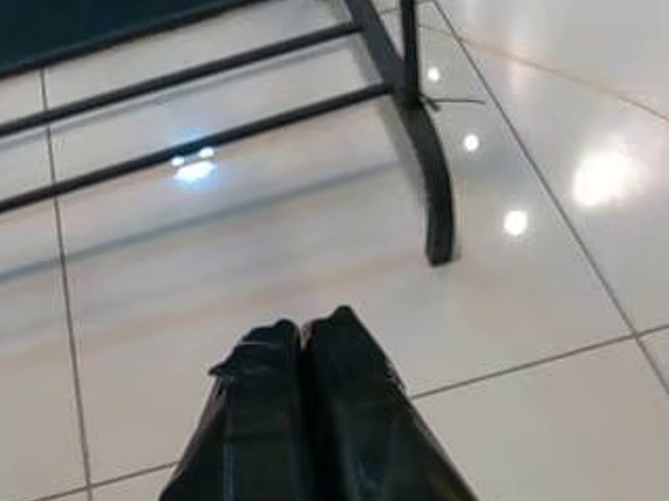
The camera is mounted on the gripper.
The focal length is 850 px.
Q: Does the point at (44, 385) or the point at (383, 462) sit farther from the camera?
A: point at (44, 385)
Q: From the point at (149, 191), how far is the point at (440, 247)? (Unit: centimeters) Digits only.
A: 35.2
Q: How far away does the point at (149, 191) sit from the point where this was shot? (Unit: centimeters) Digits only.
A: 99.7
